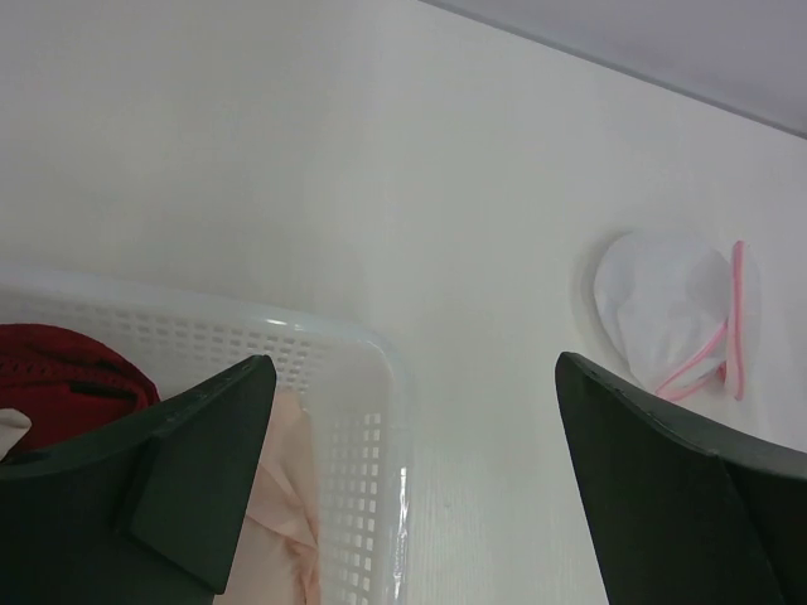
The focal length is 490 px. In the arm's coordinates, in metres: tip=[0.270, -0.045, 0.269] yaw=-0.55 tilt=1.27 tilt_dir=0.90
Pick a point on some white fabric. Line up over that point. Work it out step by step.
White fabric: at (15, 422)
Going straight down, the gripper lands at: (300, 442)
Offset right in the image ~ -0.150 m
Offset up in the image ~ -0.004 m
Image right, in the arm's axes = (cos(yaw), sin(yaw)) = (cos(-0.55), sin(-0.55)) = (0.853, -0.523)
Image up, in the arm's axes = (-sin(yaw), cos(yaw)) = (0.523, 0.853)
Move = offset right * image right + offset up * image up = -0.150 * (0.853, -0.523) + (-0.004) * (0.523, 0.853) = (-0.130, 0.075) m
New position = tip + move = (0.270, -0.045) + (-0.130, 0.075) = (0.140, 0.030) m
Distance to move = sqrt((-0.130)**2 + 0.075**2) = 0.150 m
Lined up before moving (within 0.02 m)? 0.150 >= 0.02, so no
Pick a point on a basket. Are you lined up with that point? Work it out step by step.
Basket: at (180, 337)
Going straight down, the gripper lands at: (300, 442)
Offset right in the image ~ -0.084 m
Offset up in the image ~ 0.052 m
Image right, in the arm's axes = (cos(yaw), sin(yaw)) = (cos(-0.55), sin(-0.55)) = (0.853, -0.523)
Image up, in the arm's axes = (-sin(yaw), cos(yaw)) = (0.523, 0.853)
Move = offset right * image right + offset up * image up = -0.084 * (0.853, -0.523) + 0.052 * (0.523, 0.853) = (-0.044, 0.088) m
New position = tip + move = (0.270, -0.045) + (-0.044, 0.088) = (0.226, 0.043) m
Distance to move = sqrt((-0.044)**2 + 0.088**2) = 0.098 m
Lined up (within 0.02 m)? 0.098 >= 0.02, so no
